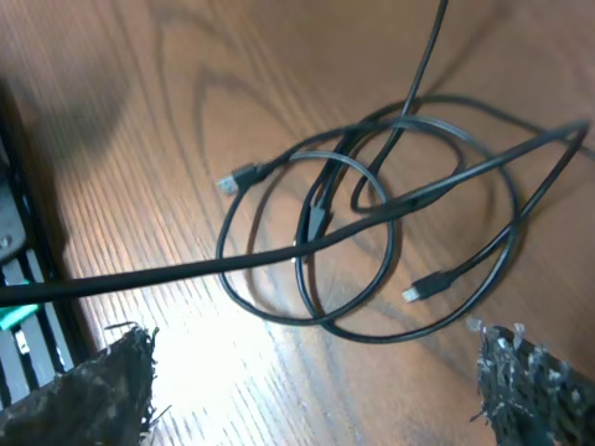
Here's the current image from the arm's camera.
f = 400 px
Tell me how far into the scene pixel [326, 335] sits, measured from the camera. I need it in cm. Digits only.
25.5
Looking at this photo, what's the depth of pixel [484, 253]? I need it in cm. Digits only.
24.9
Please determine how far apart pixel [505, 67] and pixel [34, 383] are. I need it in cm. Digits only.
39.1
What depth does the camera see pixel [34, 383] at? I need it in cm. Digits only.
26.7
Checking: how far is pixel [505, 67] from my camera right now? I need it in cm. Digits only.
28.5
